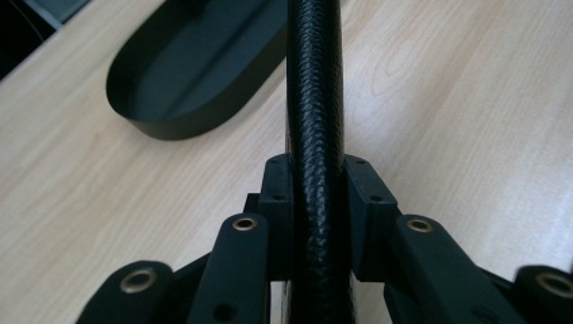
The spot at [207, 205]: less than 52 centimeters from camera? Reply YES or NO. YES.
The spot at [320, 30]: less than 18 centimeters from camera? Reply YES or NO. YES.
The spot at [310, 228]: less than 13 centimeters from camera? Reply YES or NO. YES.
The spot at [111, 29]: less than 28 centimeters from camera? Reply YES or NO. NO.
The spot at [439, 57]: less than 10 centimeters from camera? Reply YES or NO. NO.
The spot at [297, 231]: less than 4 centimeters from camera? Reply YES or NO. NO.
